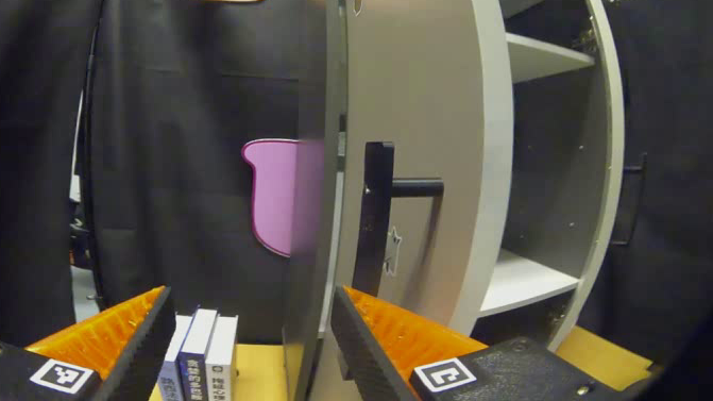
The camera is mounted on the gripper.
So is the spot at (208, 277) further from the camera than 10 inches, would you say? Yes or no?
yes
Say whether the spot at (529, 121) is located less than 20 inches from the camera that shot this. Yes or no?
no
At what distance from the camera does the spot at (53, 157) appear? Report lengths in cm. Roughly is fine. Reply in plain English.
The range from the camera to the spot at (53, 157) is 45 centimeters.
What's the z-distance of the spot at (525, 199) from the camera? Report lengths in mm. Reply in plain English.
Seen from the camera, the spot at (525, 199) lies at a depth of 772 millimeters.
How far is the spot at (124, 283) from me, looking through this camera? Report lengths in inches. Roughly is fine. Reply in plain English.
From the lens, the spot at (124, 283) is about 23 inches away.
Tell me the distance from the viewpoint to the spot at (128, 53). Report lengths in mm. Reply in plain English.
Looking through the camera, the spot at (128, 53) is about 521 millimeters away.
